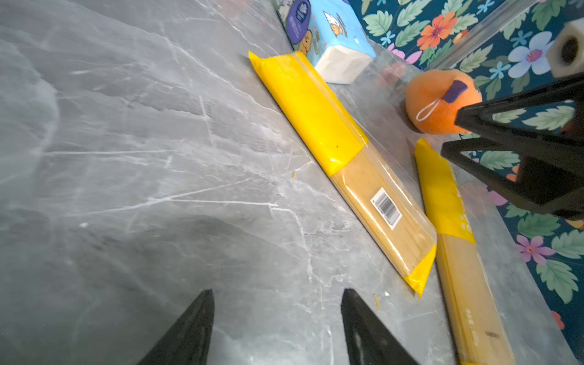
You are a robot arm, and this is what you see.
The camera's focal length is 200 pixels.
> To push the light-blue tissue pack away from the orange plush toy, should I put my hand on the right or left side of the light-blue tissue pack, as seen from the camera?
right
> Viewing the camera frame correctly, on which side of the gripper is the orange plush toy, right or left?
right
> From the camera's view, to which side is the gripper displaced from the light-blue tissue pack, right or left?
left
